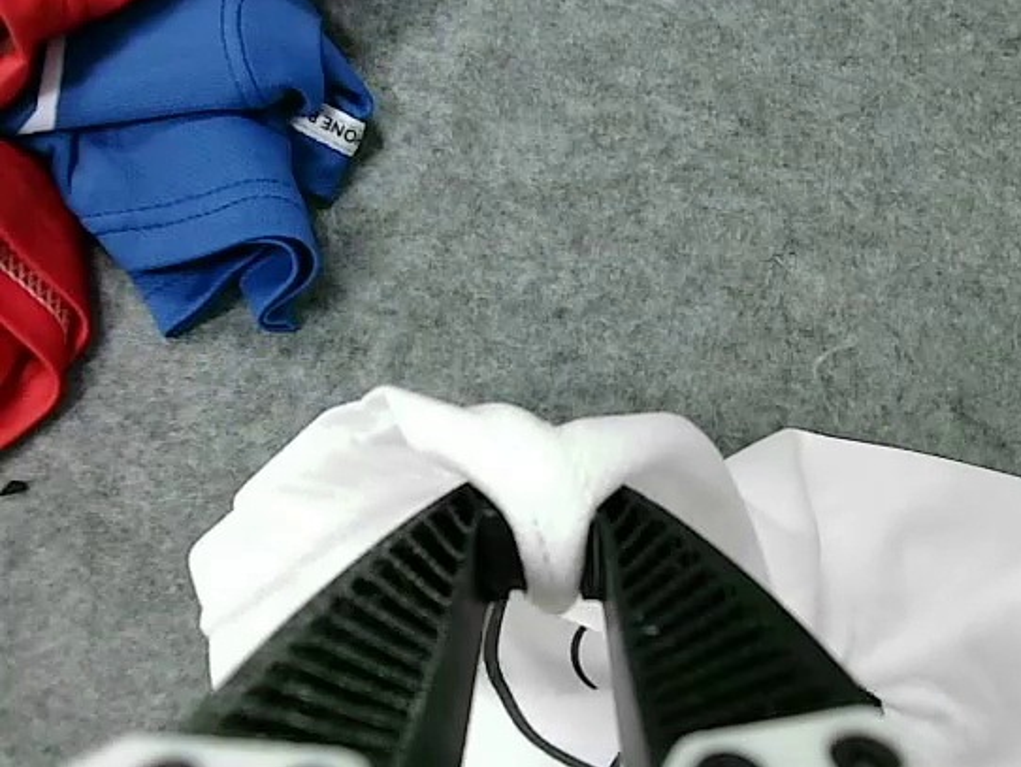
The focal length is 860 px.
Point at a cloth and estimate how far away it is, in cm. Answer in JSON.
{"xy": [185, 115], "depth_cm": 25.1}
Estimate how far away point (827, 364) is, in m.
0.250
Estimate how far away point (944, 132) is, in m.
0.271
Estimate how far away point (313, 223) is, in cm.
27.0
